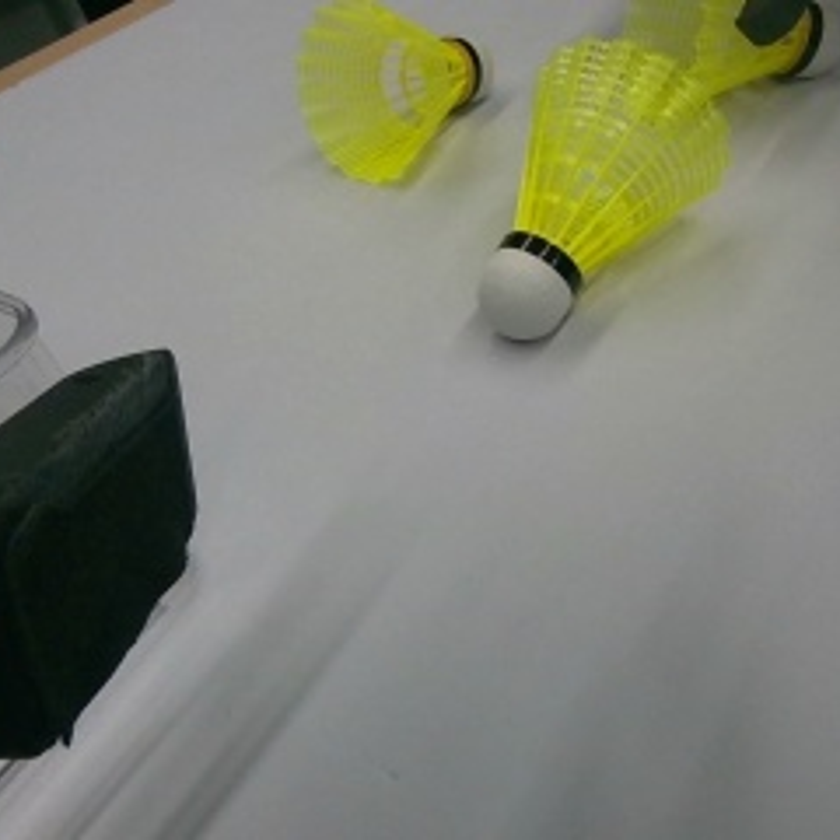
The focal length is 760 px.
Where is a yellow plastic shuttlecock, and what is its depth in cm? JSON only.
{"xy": [390, 78], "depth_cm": 30.0}
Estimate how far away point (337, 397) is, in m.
0.22
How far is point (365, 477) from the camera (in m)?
0.20
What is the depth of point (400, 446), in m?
0.20
